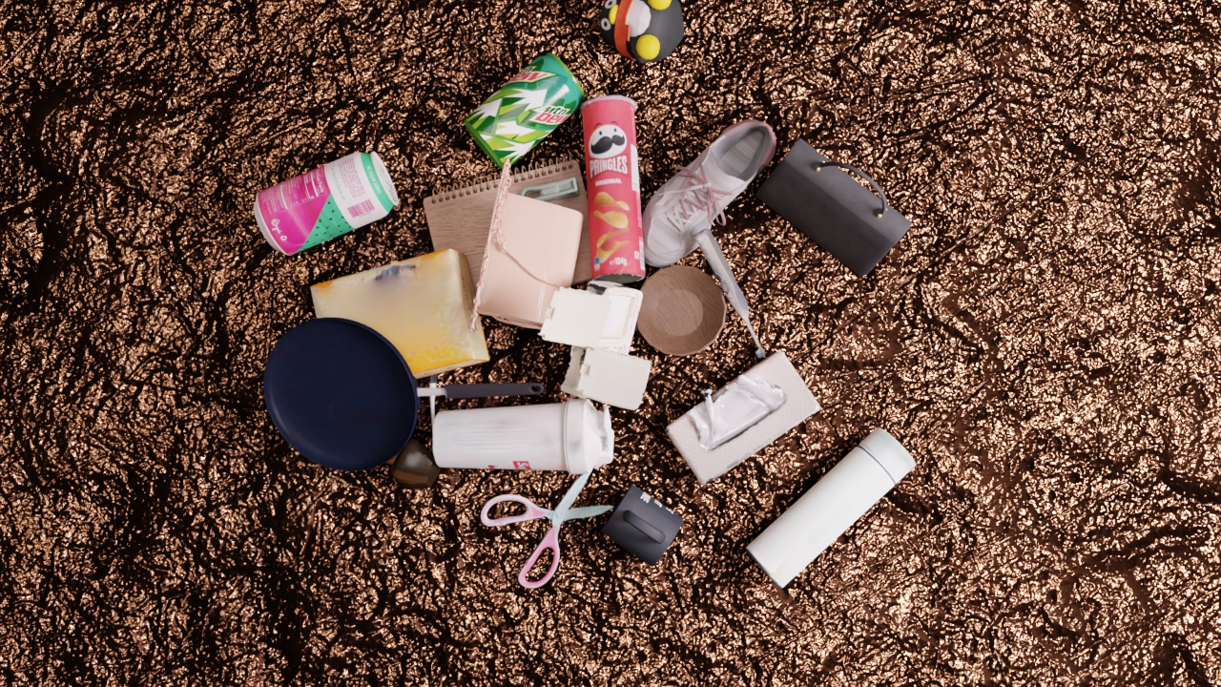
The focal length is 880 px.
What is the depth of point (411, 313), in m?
1.067
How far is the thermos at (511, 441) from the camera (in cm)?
110.2
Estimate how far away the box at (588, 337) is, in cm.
103.0
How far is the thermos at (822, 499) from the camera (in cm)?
108.8
